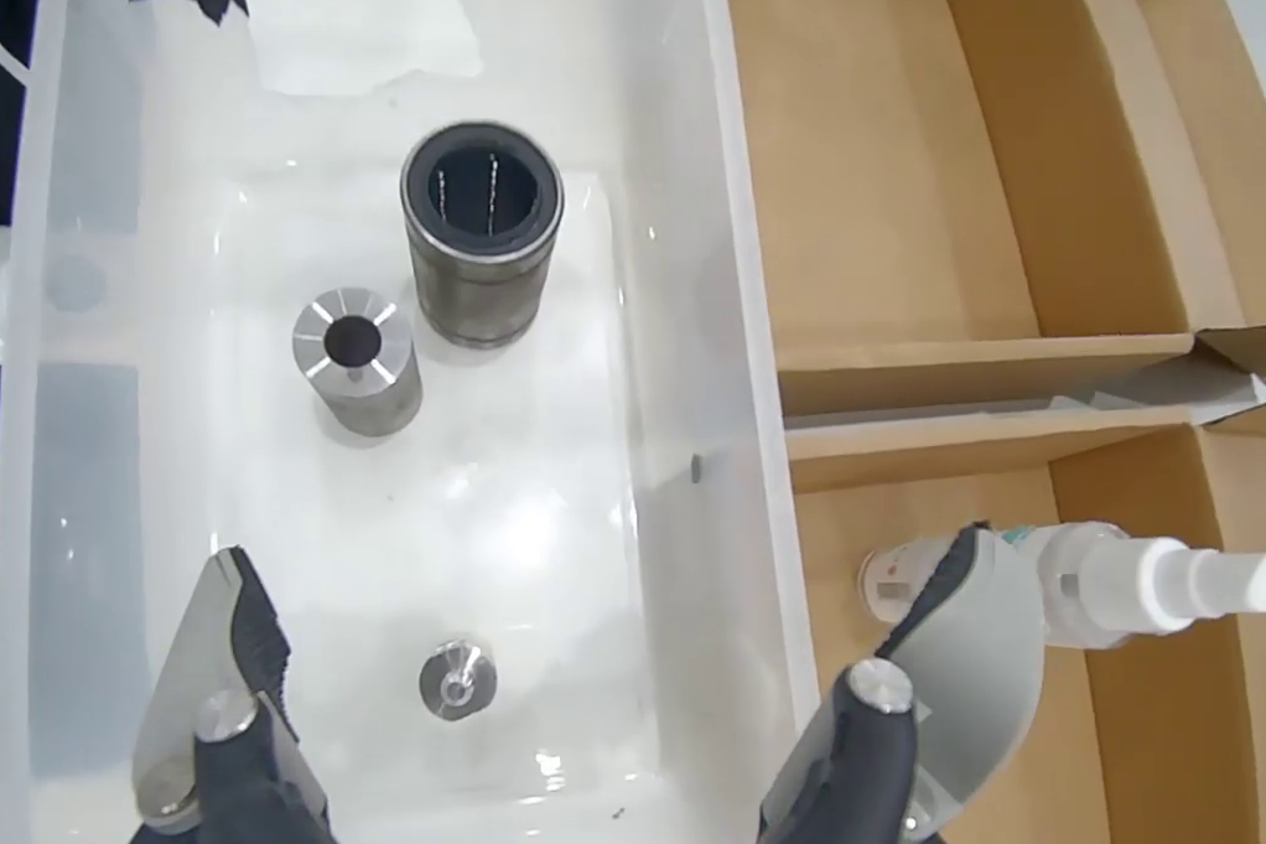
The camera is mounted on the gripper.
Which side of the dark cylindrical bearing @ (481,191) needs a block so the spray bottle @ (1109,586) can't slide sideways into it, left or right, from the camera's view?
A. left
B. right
B
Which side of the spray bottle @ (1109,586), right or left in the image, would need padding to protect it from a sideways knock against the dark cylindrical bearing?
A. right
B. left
B
